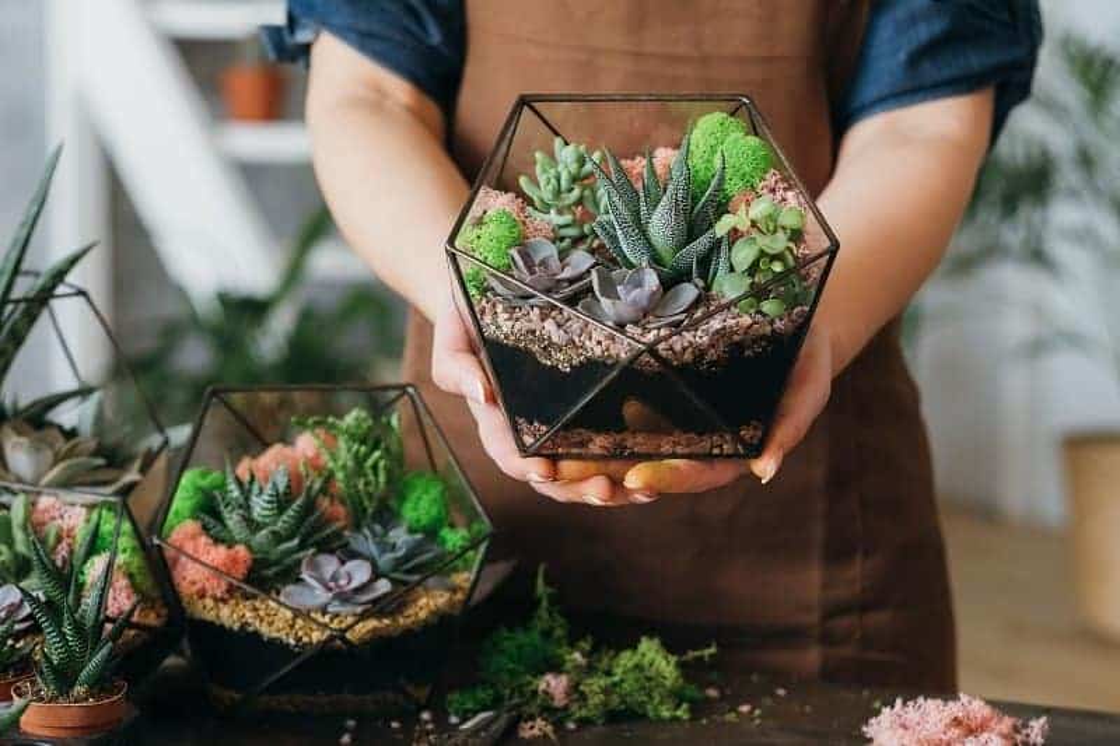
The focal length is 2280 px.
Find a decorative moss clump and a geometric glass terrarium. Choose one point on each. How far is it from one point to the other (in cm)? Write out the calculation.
Decorative moss clump: pixel (734, 151), depth ≈ 117.5 cm
Geometric glass terrarium: pixel (637, 275), depth ≈ 111.8 cm
Difference across the image ≈ 8.4 cm
Depth difference = 117.5 - 111.8 = 5.7 cm
Straight-line distance = √(difference across the image² + depth difference²) = √(8.4² + 5.7²) = 10.2 cm
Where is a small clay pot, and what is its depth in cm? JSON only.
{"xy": [72, 714], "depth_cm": 116.3}
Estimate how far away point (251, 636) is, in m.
1.27
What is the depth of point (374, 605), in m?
1.26
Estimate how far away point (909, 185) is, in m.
1.49
